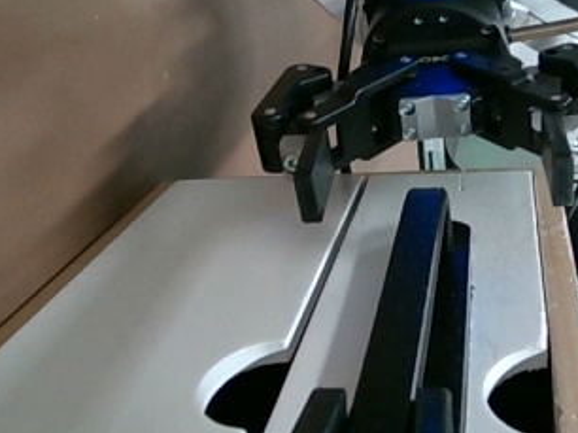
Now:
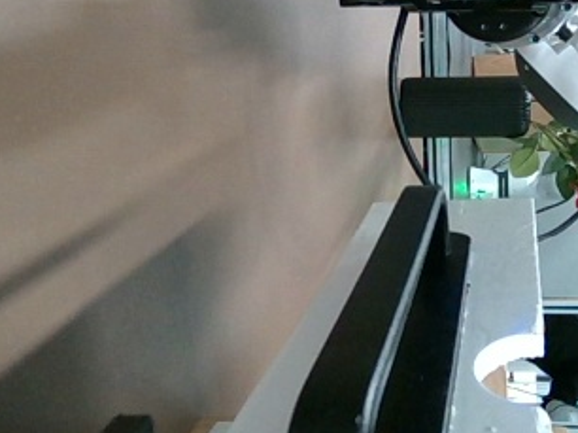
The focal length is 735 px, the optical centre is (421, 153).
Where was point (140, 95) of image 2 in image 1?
out of view
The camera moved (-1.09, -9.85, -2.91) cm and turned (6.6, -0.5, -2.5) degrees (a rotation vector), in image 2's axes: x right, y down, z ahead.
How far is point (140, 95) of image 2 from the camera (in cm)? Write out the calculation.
In image 1: out of view, so can't triangulate
Depth by eye ≈ 35.9 cm
